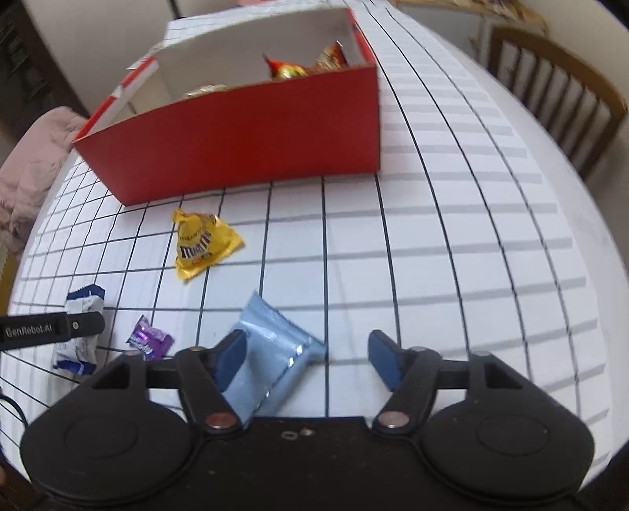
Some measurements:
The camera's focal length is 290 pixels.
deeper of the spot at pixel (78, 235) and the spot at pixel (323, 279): The spot at pixel (78, 235)
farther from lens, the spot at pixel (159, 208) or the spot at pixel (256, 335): The spot at pixel (159, 208)
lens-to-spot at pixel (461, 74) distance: 0.323 metres
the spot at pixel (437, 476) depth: 0.039 metres
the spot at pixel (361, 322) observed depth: 0.189 metres
